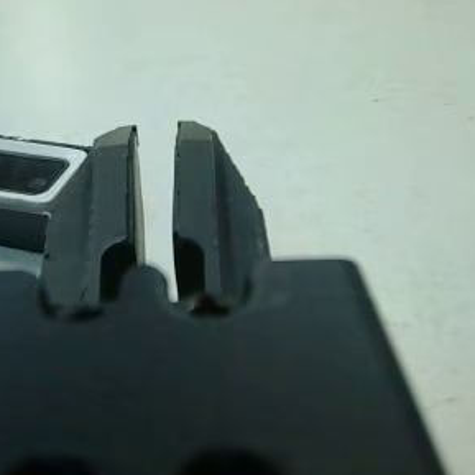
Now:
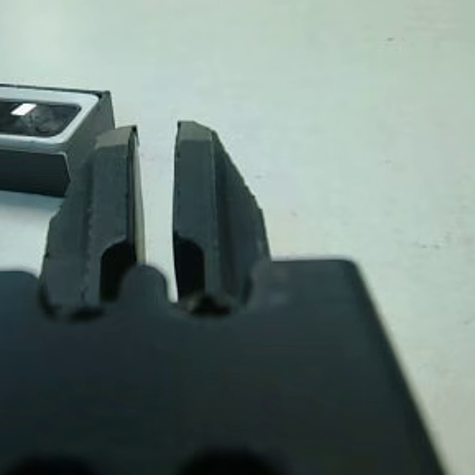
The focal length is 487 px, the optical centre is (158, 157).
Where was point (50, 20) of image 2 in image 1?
[48, 62]
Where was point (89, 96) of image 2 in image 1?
[77, 151]
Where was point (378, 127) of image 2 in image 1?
[361, 194]
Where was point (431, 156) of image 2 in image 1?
[410, 228]
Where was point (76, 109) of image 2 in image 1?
[64, 165]
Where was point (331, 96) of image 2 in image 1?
[316, 158]
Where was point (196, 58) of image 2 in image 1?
[188, 110]
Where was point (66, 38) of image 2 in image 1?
[62, 83]
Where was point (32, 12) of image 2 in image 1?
[31, 52]
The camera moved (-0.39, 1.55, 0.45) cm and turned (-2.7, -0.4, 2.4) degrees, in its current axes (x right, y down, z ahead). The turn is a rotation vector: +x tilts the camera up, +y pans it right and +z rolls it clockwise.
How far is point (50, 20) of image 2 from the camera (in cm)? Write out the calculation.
In image 1: (48, 62)
Lens distortion: small
Corrected for the turn = (48, 62) rotated by (2.7, 0.4, -2.4) degrees = (46, 43)
Disparity in y = 43 - 20 = 23 px
Pixels from centre = 43 - 157 = -114 px
Depth = (focal length * move down - pixels from centre * move ahead) / disparity = (487 * 1.55 - (-114) * 0.45) / 23 = (754.85 - (-51.3)) / 23 = 806.15 / 23 = 35.0 cm
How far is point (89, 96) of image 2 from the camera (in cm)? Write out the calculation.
In image 1: (77, 151)
Lens distortion: small
Corrected for the turn = (77, 151) rotated by (2.7, 0.4, -2.4) degrees = (80, 131)
Disparity in y = 131 - 96 = 35 px
Pixels from centre = 131 - 157 = -26 px
Depth = (focal length * move down - pixels from centre * move ahead) / disparity = (487 * 1.55 - (-26) * 0.45) / 35 = (754.85 - (-11.7)) / 35 = 766.55 / 35 = 21.9 cm
